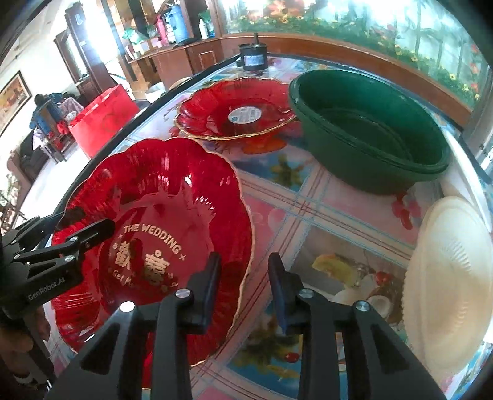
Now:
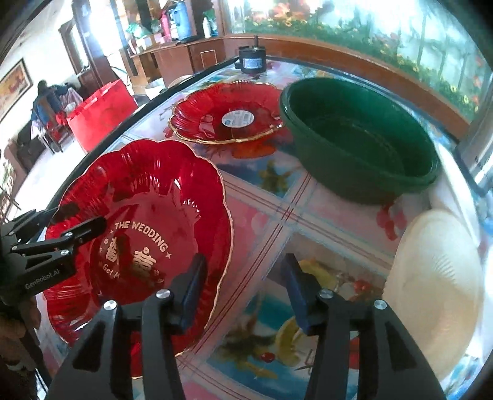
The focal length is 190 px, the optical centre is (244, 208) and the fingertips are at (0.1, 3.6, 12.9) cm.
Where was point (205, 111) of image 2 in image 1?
[211, 109]
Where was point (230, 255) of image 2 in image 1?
[252, 252]
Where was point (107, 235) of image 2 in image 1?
[116, 239]
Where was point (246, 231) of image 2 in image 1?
[263, 228]
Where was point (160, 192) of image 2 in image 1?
[170, 192]
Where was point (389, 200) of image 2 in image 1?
[402, 189]
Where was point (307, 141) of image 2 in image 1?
[319, 132]
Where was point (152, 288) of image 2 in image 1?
[166, 292]
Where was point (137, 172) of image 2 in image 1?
[145, 173]
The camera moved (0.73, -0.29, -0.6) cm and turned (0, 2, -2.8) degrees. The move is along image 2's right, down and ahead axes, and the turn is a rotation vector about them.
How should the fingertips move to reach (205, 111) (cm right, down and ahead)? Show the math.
In image 1: (211, 109)
Lens distortion: too large to triangulate
Estimated depth: about 25.2 cm
Right of the camera: about -5.8 cm
Down from the camera: about -14.3 cm
Offset = (right, down, depth) - fingertips = (-5.8, -14.3, 25.2) - (0.1, 3.6, 12.9) = (-5.9, -17.9, 12.3) cm
Between the fingers? no
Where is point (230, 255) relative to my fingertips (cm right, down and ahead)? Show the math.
In image 1: (252, 252)
Lens distortion: small
With the camera's turn undone = (252, 252) rotated by (0, -2, 2.8) degrees = (243, 252)
Shift in x = 243 - 230 = 13 px
Pixels from centre = 243 - 244 = -1 px
Depth = (focal length * move right - pixels from centre * move ahead) / shift = (190 * 0.73 - (-1) * (-0.6)) / 13 = (138.7 - 0.6) / 13 = 138.1 / 13 = 10.6 cm
Right of the camera = (x - centre x) * depth / focal length = (230 - 244) * 10.6 / 190 = -0.8 cm
Down from the camera = (y - centre y) * depth / focal length = (255 - 208) * 10.6 / 190 = 2.6 cm
Offset = (right, down, depth) - fingertips = (-0.8, 2.6, 10.6) - (0.1, 3.6, 12.9) = (-0.9, -1.0, -2.3) cm
Between the fingers? maybe
